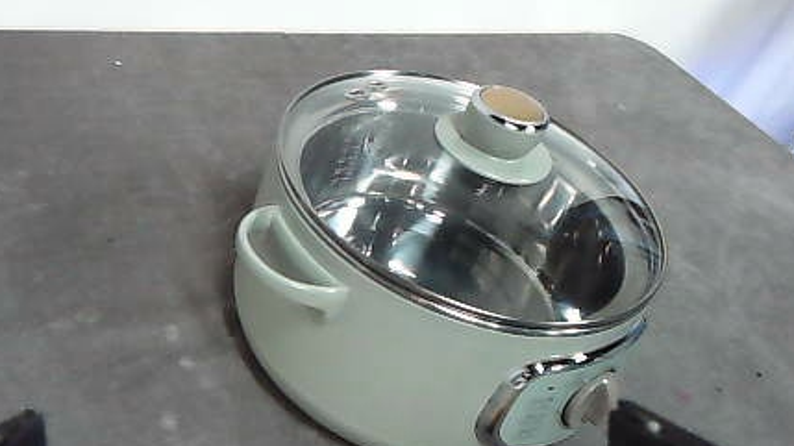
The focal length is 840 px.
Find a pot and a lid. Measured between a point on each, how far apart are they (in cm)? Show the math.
Pot: at (452, 267), depth ~ 59.0 cm
Lid: at (513, 243), depth ~ 59.9 cm
Gap across the image ~ 4.8 cm
Depth gap = 59.9 - 59.0 = 0.9 cm
Straight-line distance = sqrt(gap across the image**2 + depth gap**2) = sqrt(4.8**2 + 0.9**2) = 4.9 cm
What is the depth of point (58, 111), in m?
0.68
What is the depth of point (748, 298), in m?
0.74
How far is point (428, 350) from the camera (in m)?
0.42
